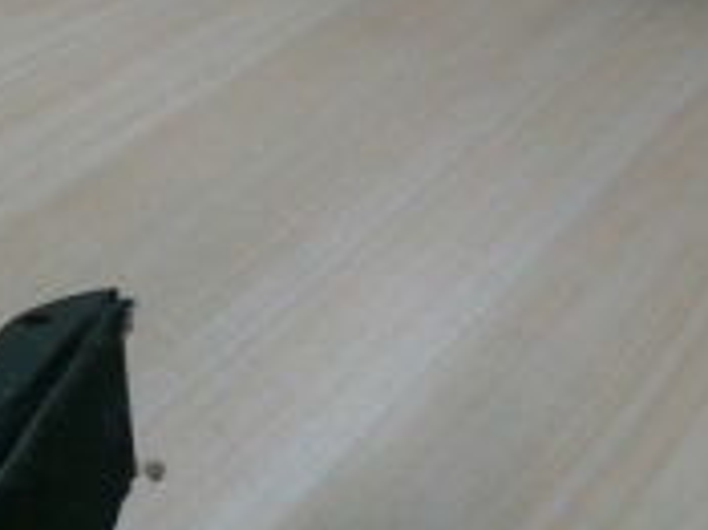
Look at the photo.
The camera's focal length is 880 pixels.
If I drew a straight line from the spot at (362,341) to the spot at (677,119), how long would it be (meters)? 0.105 meters
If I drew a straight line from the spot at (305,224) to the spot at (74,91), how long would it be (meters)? 0.062 meters
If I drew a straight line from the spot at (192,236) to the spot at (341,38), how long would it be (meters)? 0.072 meters
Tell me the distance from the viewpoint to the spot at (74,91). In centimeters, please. 19.6 centimeters
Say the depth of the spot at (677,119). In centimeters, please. 21.3 centimeters
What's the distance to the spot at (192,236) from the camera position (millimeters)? 175 millimeters
